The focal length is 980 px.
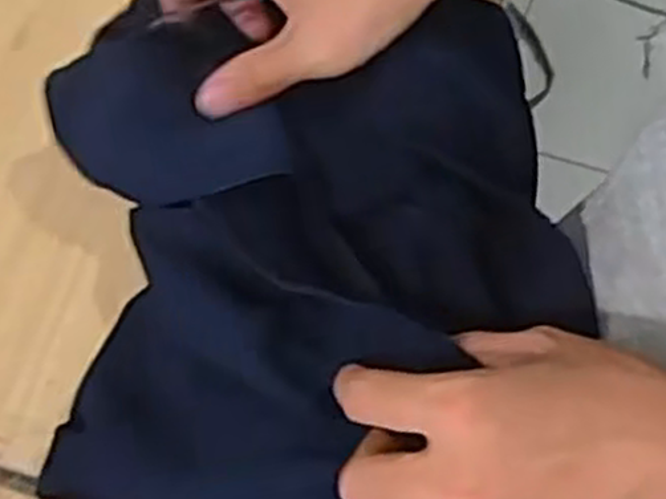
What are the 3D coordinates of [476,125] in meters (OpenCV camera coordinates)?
(0.070, -0.061, 0.474)

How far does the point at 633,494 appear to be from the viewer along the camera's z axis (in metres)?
0.35

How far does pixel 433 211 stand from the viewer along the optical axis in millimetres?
466

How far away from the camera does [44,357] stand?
524 millimetres

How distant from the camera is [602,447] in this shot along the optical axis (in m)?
0.35

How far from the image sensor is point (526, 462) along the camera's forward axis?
13.85 inches

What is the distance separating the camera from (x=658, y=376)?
0.35m

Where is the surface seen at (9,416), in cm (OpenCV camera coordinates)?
(-15.4, 8.0, 51.9)

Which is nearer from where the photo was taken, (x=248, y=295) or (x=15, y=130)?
(x=248, y=295)

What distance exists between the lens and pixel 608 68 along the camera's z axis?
1381 millimetres

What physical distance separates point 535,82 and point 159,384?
1031 millimetres

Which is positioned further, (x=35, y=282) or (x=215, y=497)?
(x=35, y=282)

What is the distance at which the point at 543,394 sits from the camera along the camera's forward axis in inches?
14.03

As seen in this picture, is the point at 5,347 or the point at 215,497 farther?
the point at 5,347

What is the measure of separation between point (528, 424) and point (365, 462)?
0.245ft

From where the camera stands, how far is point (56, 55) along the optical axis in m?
0.57

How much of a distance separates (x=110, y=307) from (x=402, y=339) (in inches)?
6.27

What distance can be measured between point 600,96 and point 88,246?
1.02 meters

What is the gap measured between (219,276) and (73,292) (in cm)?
9.6

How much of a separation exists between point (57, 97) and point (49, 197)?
0.242 ft

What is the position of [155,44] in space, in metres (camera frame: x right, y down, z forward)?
(-0.085, -0.102, 0.505)
